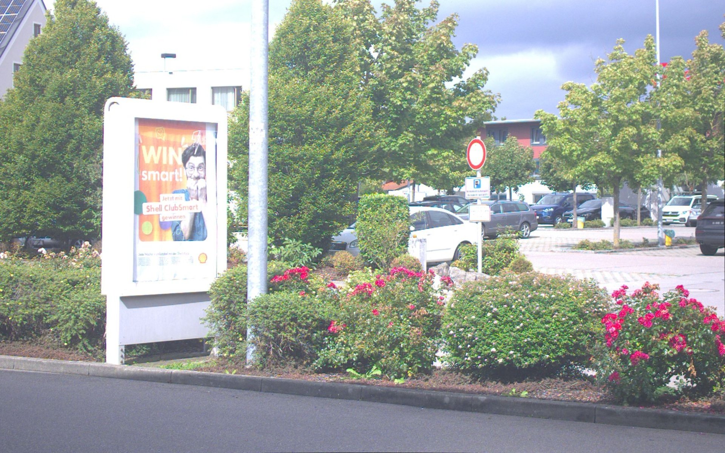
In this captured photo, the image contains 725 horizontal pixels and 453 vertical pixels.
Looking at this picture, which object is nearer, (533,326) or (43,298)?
(533,326)

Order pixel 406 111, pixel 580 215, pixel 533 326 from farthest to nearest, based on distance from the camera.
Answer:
1. pixel 580 215
2. pixel 406 111
3. pixel 533 326

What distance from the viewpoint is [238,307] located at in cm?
1265

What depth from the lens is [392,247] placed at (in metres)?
25.0

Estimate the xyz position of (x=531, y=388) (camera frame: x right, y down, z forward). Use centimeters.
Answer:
(135, 130, 1018)

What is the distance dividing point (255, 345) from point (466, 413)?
3.16 m

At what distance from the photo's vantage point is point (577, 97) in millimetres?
40363

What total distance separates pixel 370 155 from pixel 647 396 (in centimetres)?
1834

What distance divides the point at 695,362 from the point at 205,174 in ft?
20.3

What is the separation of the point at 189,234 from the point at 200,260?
30cm

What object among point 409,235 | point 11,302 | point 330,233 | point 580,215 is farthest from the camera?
point 580,215

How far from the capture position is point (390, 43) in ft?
102

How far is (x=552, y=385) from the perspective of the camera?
10336 millimetres

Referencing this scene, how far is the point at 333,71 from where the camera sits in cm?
2702

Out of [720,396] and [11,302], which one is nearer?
[720,396]

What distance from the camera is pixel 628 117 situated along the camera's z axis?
124ft

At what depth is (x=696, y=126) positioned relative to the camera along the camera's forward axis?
41023mm

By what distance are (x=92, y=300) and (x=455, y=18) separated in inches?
759

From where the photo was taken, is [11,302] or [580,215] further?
[580,215]

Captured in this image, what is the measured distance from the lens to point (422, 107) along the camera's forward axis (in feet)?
99.8

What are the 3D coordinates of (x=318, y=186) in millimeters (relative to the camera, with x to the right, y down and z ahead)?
(-857, -718, 26509)

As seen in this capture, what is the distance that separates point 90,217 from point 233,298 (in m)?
20.6

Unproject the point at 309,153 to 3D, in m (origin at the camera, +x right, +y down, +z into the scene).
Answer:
(-1.03, -1.39, 26.36)
